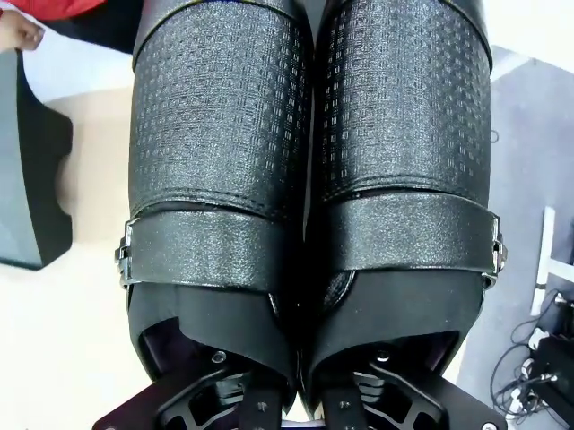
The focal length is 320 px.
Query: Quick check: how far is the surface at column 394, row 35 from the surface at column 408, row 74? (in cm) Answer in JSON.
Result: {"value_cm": 1.5}
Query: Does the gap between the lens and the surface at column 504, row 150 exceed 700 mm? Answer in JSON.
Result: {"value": true}
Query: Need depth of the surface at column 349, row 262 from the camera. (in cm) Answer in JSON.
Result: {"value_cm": 9.9}
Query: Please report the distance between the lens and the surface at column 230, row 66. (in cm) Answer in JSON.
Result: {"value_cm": 10.0}
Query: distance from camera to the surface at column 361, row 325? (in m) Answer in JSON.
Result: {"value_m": 0.095}
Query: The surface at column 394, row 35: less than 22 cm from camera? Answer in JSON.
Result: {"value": true}
